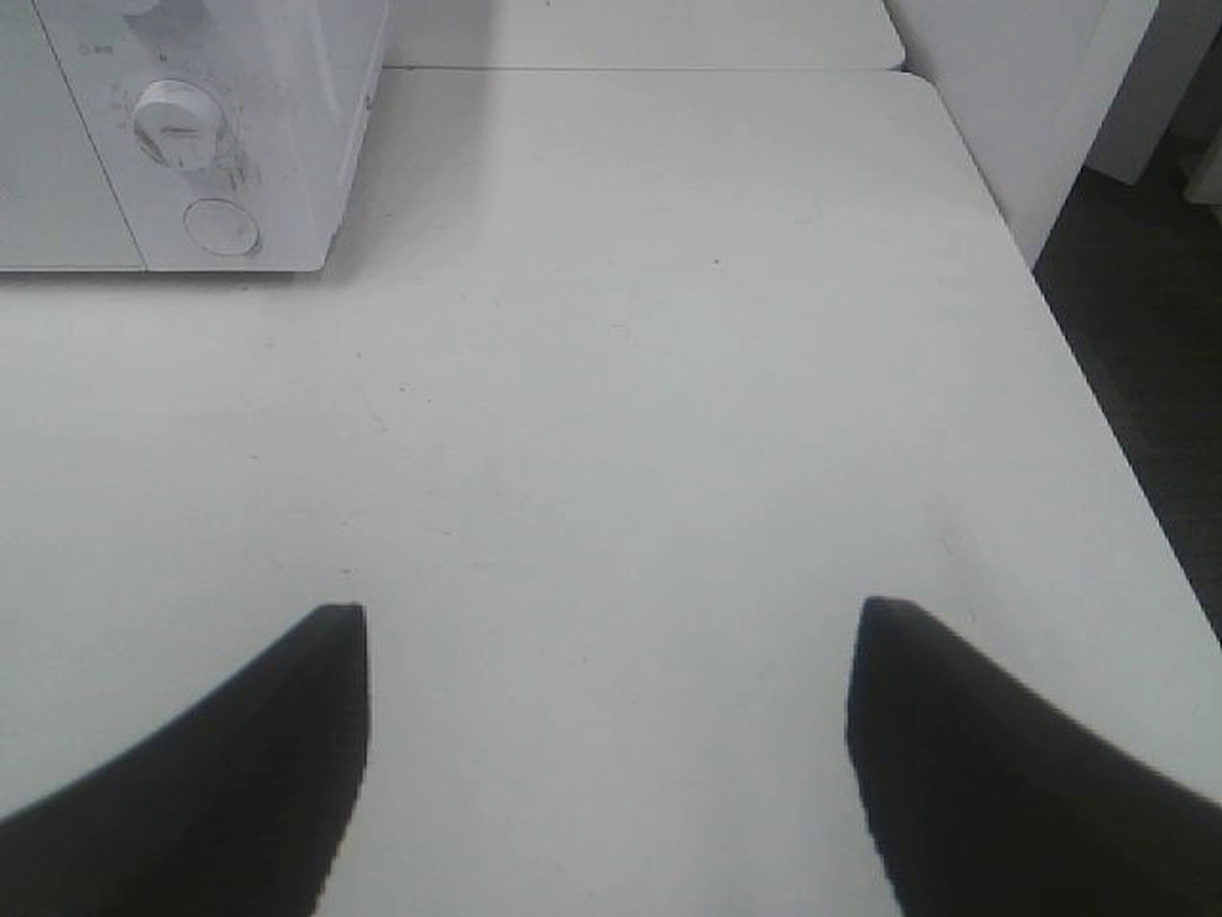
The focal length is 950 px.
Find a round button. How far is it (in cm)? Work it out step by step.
Position in the image: (222, 228)
Endpoints: (186, 227), (256, 227)
Size in the image = 256 - 186 = 70 px
Actual size: about 3.5 cm
Depth = focal length * actual size / size in the image = 950 * 3.5 / 70 = 47.5 cm
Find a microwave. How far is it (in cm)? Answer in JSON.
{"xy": [180, 134], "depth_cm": 43.1}
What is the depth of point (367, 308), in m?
0.519
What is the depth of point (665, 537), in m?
0.422
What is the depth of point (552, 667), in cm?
38.0
